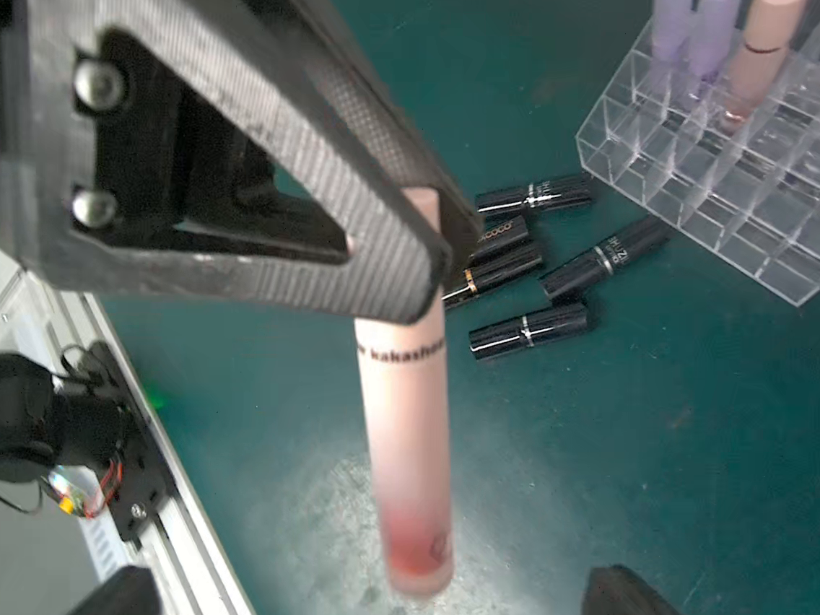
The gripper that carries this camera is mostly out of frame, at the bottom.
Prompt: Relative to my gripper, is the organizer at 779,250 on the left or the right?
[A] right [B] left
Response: [A] right

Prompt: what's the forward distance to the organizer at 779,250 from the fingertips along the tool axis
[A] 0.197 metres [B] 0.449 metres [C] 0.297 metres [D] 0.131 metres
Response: [A] 0.197 metres

